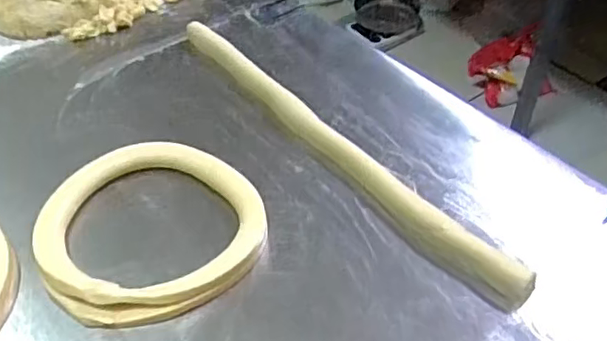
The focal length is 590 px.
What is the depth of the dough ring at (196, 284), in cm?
43.9
